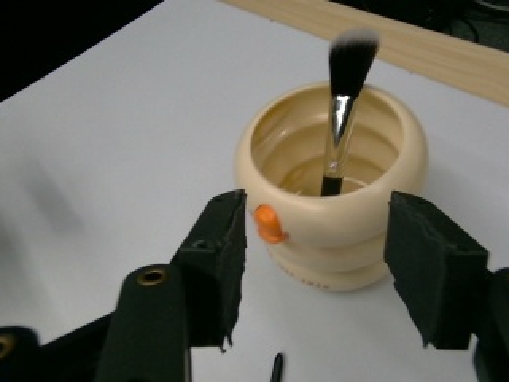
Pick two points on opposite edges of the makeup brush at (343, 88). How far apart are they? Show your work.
True size ~ 7.1 cm
Opposite edges: (324, 161), (359, 28)
Apparent size = sqrt((359 - 324)**2 + (161 - 28)**2) = 138 px
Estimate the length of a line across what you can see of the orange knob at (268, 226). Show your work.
True size ~ 2.0 cm
Opposite edges: (260, 205), (274, 242)
Apparent size = sqrt((274 - 260)**2 + (242 - 205)**2) = 40 px
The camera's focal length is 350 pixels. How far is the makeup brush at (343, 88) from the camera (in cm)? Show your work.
Distance from the camera = focal length * true size / apparent size = 350 * 7.1 / 138 = 18.0 cm
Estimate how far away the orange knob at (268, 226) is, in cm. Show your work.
Distance from the camera = focal length * true size / apparent size = 350 * 2.0 / 40 = 17.5 cm
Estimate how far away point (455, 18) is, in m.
1.457
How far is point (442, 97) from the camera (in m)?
0.306
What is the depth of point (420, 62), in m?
0.370
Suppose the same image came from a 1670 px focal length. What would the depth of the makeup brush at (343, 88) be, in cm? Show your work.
Distance from the camera = focal length * true size / apparent size = 1670 * 7.1 / 138 = 85.9 cm
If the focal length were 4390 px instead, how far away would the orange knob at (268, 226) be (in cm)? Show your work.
Distance from the camera = focal length * true size / apparent size = 4390 * 2.0 / 40 = 219.5 cm
